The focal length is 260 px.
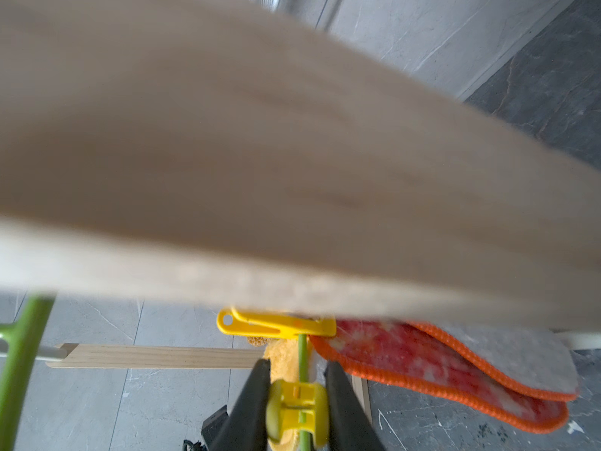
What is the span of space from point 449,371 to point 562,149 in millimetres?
248

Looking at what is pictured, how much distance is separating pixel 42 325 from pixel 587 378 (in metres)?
0.37

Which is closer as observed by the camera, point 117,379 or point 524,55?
point 524,55

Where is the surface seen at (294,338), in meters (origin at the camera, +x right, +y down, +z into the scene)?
(-0.003, 0.051, 0.123)

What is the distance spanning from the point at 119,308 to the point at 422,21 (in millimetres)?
834

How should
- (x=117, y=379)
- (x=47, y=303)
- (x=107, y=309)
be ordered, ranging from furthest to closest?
(x=107, y=309) > (x=117, y=379) > (x=47, y=303)

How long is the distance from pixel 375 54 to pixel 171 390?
0.79m

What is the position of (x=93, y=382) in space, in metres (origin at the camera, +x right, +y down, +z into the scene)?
(-0.482, 0.340, 0.591)

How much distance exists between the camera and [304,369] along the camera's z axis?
0.11 meters

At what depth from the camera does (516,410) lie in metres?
0.15

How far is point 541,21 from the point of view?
0.927 ft

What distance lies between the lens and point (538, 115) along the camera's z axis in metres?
0.27

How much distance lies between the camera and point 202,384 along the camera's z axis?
0.67 m

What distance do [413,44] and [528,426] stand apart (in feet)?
1.19

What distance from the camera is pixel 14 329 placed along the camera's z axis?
94 mm

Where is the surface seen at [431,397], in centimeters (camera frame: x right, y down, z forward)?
(17.5, 21.3, 33.7)

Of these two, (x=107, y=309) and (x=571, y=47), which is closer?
(x=571, y=47)

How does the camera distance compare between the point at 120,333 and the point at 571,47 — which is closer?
the point at 571,47

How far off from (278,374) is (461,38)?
1.300 ft

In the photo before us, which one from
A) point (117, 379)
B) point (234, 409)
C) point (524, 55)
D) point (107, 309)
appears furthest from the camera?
point (107, 309)

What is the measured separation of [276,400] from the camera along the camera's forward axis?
0.293 feet

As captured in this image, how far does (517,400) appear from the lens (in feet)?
0.51

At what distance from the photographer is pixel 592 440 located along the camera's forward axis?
204mm
